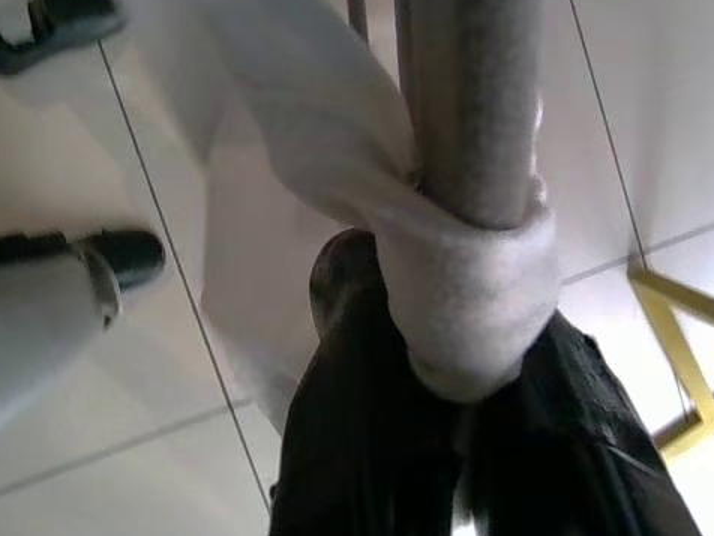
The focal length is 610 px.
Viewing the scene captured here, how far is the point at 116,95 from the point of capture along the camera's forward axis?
664mm

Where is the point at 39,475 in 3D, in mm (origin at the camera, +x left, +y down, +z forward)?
(371, 240, 731)

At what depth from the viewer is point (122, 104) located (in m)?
0.67

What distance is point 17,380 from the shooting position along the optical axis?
0.27m

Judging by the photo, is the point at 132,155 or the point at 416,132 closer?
the point at 416,132

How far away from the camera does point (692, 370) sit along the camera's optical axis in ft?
2.66

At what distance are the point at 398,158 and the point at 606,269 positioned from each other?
782mm

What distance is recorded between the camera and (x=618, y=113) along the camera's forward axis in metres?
0.74

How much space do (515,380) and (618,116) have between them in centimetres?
78.1

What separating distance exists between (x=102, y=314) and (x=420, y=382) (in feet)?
1.16

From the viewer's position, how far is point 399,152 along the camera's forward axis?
63mm

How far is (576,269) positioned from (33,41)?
26.57 inches

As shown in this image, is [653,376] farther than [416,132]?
Yes

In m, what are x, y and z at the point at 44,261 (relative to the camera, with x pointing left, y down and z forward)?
(0.178, -0.004, 0.346)

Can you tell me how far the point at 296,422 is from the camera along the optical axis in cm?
6.6

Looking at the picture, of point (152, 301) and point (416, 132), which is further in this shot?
point (152, 301)

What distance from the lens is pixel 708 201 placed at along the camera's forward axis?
763 millimetres

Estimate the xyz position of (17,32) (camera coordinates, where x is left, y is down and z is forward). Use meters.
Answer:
(0.330, -0.229, 0.575)

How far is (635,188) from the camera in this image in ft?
2.48

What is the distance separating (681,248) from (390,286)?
2.724ft
